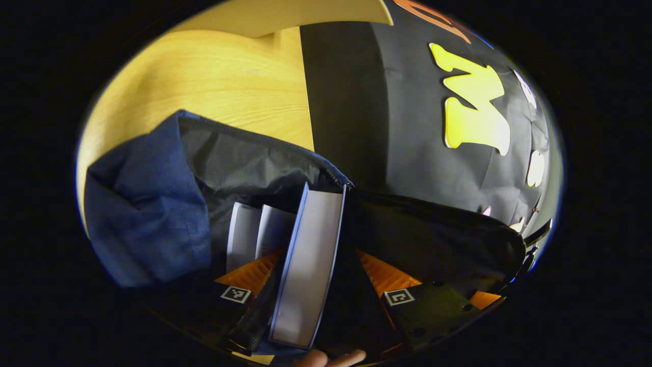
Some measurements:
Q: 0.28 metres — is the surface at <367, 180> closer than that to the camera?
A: Nope.
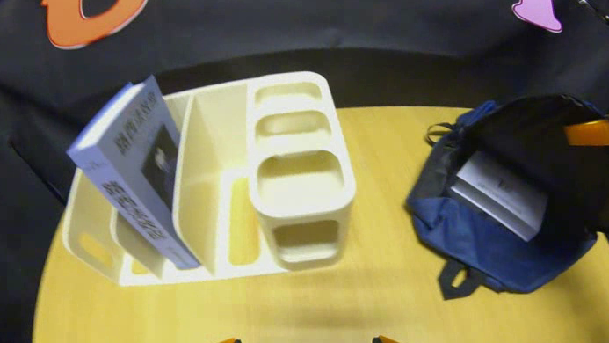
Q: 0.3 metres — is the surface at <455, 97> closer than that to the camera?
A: Nope.
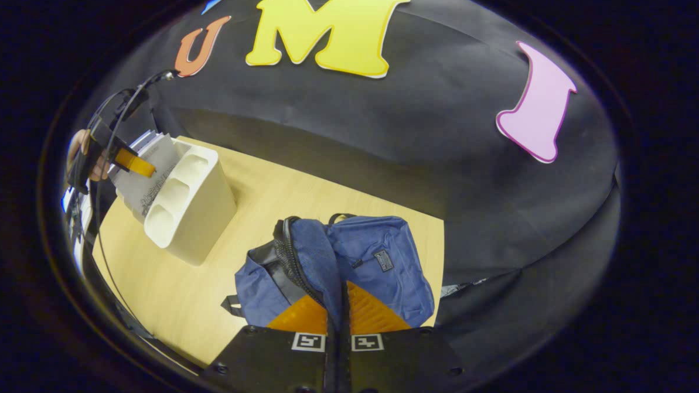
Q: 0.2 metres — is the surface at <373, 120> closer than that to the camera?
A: Nope.
